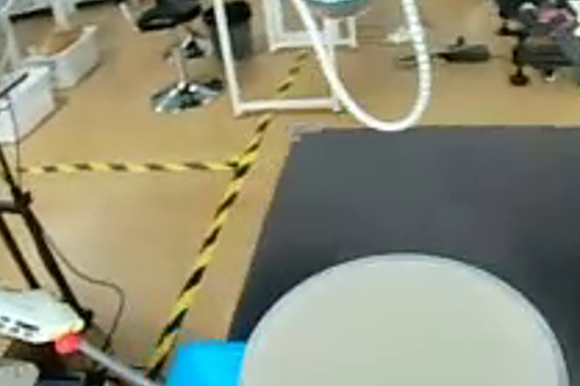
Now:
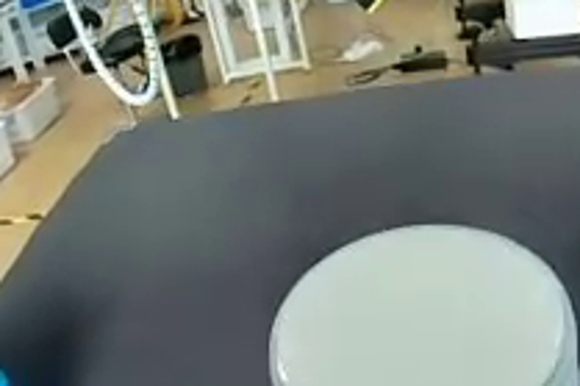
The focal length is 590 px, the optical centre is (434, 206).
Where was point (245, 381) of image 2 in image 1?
hidden
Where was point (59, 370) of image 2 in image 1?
hidden
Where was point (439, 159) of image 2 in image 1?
out of view
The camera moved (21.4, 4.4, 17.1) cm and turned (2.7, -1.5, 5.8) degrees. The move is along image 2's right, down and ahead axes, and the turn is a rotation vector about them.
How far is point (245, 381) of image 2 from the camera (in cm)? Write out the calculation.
Same point in image 1: hidden, so can't triangulate
Depth by eye ≈ 31.2 cm
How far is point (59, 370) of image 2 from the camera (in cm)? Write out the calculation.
Same point in image 1: hidden, so can't triangulate
Depth by eye ≈ 32.3 cm
